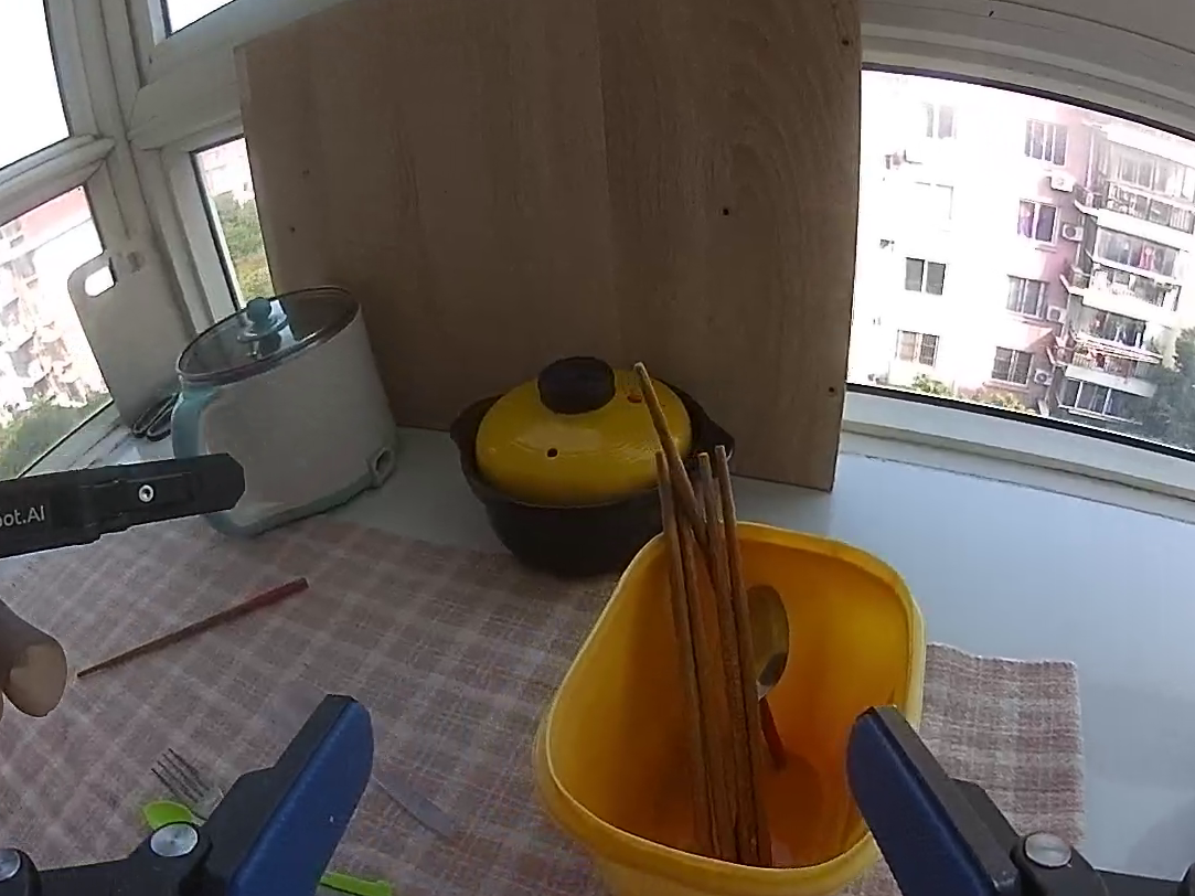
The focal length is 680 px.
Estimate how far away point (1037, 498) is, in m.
0.47
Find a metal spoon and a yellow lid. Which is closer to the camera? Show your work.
Metal spoon: pixel (765, 604), depth ≈ 28.0 cm
Yellow lid: pixel (569, 439), depth ≈ 41.5 cm
Compare the depths: 28.0 < 41.5
Answer: metal spoon
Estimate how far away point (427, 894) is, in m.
0.29
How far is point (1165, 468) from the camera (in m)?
0.45
